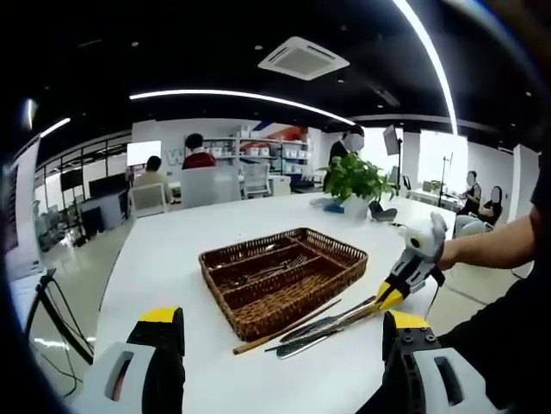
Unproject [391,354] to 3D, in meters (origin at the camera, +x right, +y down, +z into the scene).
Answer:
(0.054, 0.067, 0.063)

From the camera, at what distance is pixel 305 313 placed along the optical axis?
0.301 metres

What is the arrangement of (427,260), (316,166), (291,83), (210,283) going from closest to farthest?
(427,260) < (210,283) < (291,83) < (316,166)

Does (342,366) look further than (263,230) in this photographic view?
No

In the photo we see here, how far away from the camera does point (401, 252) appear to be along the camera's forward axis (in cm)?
52.9

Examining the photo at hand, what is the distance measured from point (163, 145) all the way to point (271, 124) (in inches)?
127.87

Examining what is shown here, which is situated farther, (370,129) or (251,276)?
(370,129)

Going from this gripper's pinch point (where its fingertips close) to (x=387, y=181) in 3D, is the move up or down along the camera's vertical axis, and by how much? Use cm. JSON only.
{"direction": "up", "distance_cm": 25.9}

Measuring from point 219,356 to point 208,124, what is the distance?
537.3 centimetres

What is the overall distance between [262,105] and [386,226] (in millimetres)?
4778

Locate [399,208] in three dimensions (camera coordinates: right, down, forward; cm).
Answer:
(84.1, -11.1, 114.8)

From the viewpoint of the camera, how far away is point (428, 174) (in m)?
3.301

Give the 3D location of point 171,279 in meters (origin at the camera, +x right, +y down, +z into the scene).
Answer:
(-0.287, 0.140, 0.379)

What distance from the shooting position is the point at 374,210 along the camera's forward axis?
34.10 inches

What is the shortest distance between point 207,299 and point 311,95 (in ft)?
13.939

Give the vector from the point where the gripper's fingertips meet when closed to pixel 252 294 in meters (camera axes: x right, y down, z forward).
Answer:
(-0.060, 0.085, 0.201)

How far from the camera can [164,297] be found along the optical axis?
0.314 metres

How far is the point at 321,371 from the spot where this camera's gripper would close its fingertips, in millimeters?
181

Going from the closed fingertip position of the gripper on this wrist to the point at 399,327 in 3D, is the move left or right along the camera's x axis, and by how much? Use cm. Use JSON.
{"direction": "right", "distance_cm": 6.6}

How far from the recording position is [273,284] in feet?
1.156

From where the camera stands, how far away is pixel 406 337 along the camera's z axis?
0.214 feet

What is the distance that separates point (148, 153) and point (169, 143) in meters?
2.311

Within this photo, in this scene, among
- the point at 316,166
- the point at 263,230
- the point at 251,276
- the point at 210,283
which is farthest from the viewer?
the point at 316,166

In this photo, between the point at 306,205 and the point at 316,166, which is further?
the point at 316,166

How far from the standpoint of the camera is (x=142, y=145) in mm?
1962

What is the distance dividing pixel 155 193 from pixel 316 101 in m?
3.857

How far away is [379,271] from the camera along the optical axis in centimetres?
43.4
